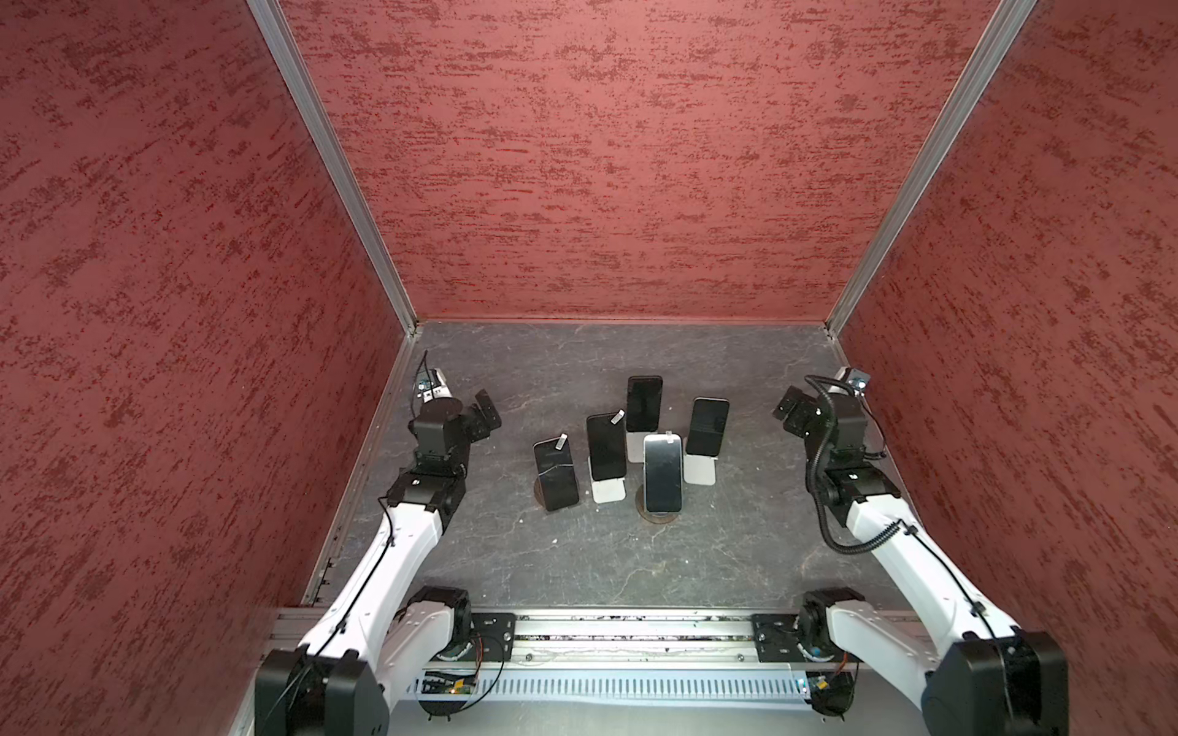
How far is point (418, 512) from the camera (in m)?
0.548
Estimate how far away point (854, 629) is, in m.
0.593
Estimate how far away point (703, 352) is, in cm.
117.9
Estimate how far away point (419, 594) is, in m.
0.666
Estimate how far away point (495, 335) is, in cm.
121.2
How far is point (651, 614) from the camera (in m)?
0.790
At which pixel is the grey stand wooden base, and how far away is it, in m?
(653, 517), 0.887 m
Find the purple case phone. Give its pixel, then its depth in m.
(554, 464), 0.854 m
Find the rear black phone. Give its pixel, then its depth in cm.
(644, 395), 109.6 cm
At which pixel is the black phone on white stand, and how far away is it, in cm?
(609, 426), 84.6 cm
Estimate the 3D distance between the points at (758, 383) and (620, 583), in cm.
59.0
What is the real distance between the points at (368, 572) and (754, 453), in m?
0.782
